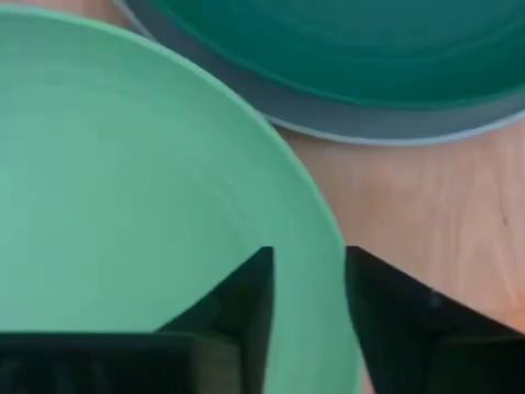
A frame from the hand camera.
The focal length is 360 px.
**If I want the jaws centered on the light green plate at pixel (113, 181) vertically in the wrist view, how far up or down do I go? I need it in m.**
up 0.010 meters

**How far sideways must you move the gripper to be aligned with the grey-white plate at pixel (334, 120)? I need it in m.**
right 0.013 meters

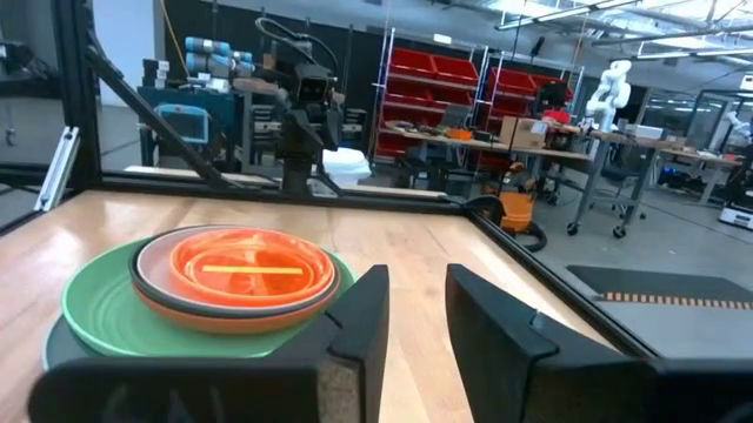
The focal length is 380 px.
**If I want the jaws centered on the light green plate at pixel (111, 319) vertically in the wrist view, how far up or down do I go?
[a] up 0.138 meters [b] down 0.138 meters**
b

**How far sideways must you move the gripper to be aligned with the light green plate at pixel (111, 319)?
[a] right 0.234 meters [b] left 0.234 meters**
b

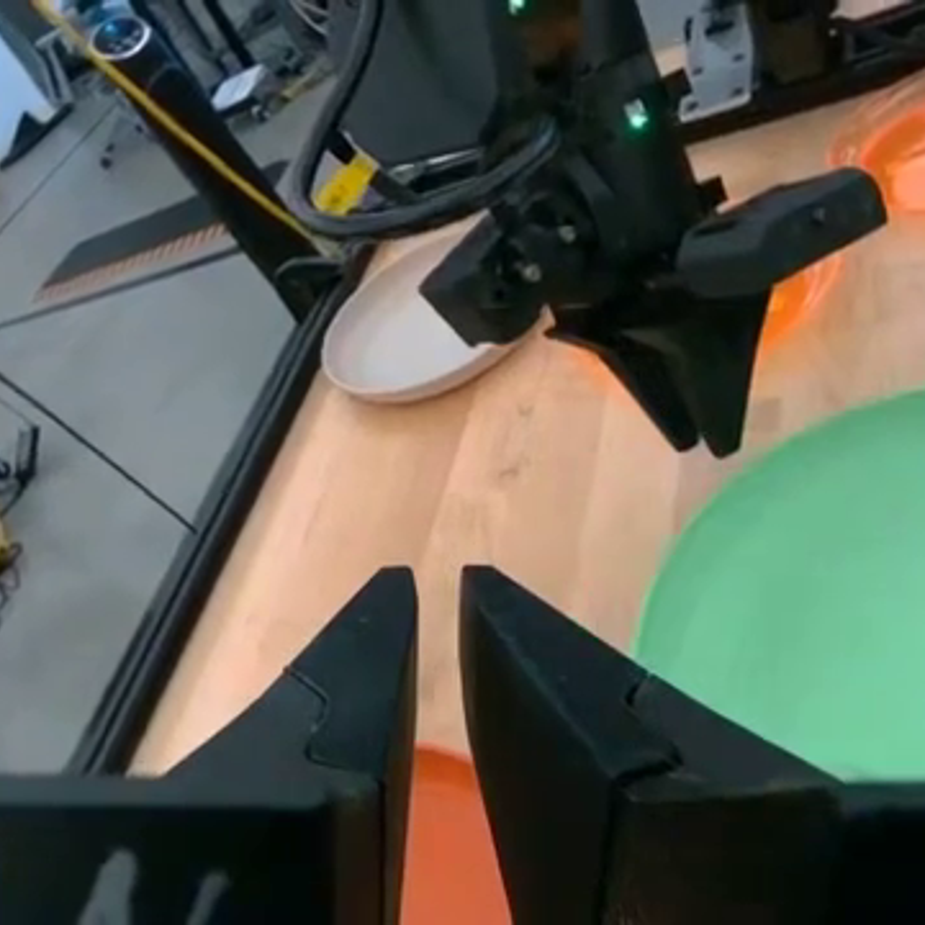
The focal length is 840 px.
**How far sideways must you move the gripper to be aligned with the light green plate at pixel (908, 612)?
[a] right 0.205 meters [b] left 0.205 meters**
a

